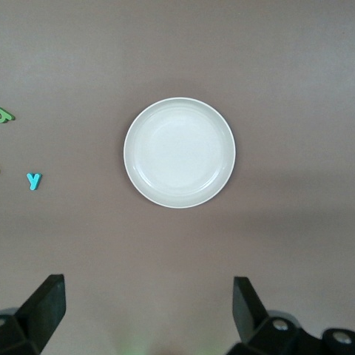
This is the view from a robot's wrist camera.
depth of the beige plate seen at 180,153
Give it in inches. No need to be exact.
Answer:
21in.
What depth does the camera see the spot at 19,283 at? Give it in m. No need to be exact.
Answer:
0.59m.
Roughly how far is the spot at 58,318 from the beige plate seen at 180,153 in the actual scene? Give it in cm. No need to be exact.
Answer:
41cm.
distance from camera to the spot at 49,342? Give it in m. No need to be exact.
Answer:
0.63m.
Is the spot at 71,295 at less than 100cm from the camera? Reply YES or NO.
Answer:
YES.
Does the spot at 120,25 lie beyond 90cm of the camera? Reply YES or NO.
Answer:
NO.
